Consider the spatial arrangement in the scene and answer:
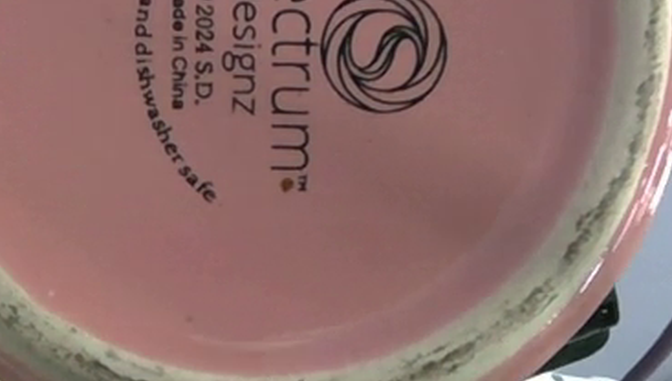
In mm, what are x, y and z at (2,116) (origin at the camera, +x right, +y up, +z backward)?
(-28, 6, -66)

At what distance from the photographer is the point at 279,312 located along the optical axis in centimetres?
6.8

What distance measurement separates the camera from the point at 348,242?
6.9cm

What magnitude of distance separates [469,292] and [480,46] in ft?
0.07

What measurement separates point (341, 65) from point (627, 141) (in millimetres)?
24

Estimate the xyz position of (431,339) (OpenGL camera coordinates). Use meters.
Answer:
(0.008, -0.013, -0.068)

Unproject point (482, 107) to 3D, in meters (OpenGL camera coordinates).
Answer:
(0.012, 0.007, -0.069)

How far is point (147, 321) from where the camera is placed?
66mm

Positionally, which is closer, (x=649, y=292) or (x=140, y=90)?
(x=140, y=90)

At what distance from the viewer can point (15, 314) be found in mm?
64

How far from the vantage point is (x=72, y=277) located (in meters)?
0.07

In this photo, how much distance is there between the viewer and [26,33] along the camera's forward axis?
66 mm

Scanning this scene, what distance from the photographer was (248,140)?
6.8 cm

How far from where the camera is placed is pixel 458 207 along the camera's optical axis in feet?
0.23

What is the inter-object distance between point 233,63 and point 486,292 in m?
0.03

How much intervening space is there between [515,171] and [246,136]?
2.3 cm

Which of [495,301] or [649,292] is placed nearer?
[495,301]

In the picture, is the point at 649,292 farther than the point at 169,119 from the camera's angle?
Yes

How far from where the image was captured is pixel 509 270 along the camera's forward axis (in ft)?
0.23
